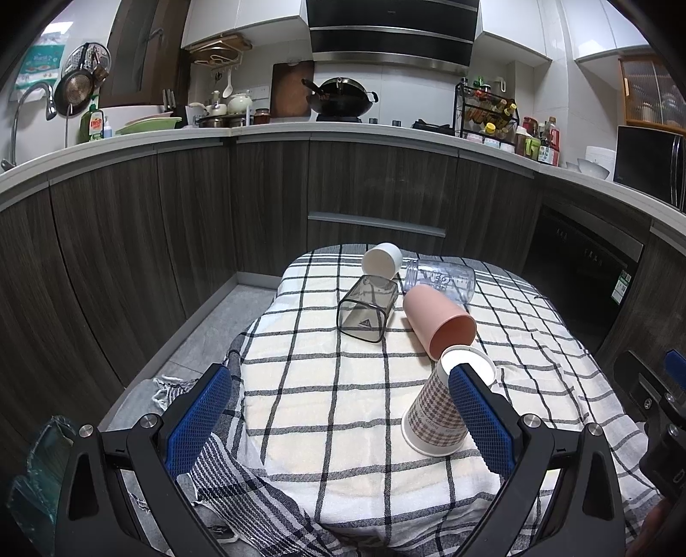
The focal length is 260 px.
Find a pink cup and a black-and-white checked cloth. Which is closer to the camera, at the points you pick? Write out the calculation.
Pink cup: pixel (439, 321), depth ≈ 30.0 cm
Black-and-white checked cloth: pixel (308, 465), depth ≈ 20.0 cm
Comparison: 20.0 < 30.0
Closer to the camera: black-and-white checked cloth
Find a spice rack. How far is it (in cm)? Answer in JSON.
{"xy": [465, 99], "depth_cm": 100.4}
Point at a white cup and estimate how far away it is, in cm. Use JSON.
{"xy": [382, 260], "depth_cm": 47.9}
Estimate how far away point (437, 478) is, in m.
0.186
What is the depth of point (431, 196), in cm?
98.1
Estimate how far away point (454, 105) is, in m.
1.155
